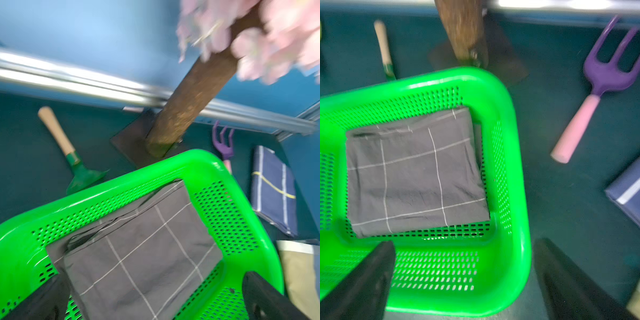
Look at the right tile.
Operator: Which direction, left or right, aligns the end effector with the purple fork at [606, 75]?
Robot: right
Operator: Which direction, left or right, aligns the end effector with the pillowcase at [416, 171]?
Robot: left
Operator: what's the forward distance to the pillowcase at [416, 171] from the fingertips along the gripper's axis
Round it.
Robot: approximately 19 centimeters
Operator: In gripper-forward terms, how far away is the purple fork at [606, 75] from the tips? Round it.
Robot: approximately 22 centimeters
